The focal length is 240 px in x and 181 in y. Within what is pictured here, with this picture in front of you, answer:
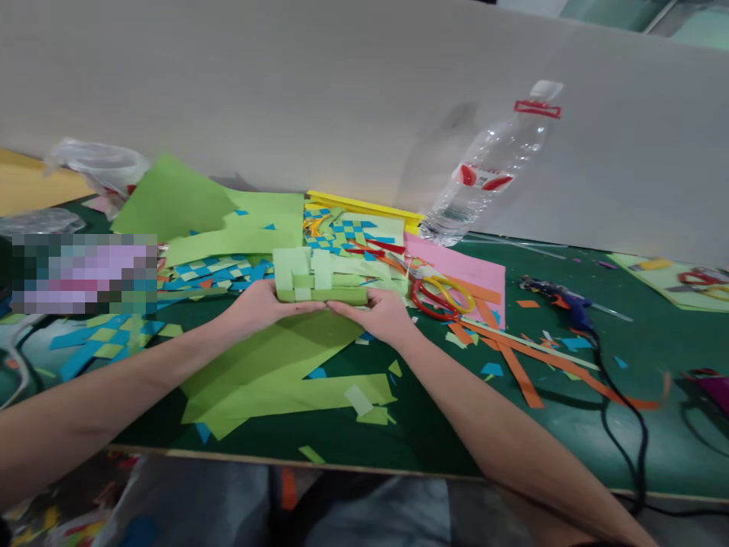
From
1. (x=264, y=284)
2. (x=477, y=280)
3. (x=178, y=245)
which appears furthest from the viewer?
(x=477, y=280)

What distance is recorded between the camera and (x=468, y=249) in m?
0.548

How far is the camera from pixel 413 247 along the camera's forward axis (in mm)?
511

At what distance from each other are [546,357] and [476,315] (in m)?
0.114

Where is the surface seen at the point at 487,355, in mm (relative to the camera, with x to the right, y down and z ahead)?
(170, 151, 345)

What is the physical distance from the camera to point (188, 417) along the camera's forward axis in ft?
0.699

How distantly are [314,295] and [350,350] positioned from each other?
0.357ft

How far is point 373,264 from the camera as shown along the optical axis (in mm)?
436

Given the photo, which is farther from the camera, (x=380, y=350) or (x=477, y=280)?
(x=477, y=280)

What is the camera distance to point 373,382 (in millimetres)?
278

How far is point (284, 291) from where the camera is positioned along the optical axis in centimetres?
26.7

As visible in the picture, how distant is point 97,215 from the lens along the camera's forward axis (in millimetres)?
408

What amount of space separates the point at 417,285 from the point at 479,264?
0.589 ft

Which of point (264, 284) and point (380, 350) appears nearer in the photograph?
point (264, 284)

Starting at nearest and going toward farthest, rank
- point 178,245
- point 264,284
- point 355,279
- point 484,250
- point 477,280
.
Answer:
1. point 264,284
2. point 355,279
3. point 178,245
4. point 477,280
5. point 484,250

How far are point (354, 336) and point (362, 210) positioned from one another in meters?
0.361

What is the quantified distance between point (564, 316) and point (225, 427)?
539mm

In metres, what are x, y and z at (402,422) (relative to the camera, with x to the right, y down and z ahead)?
(0.040, 0.209, 0.254)

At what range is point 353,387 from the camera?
10.54 inches

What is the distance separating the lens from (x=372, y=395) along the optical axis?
0.870 ft

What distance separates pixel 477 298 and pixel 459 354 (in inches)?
5.65

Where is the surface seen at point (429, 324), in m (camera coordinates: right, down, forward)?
(0.097, 0.101, 0.364)
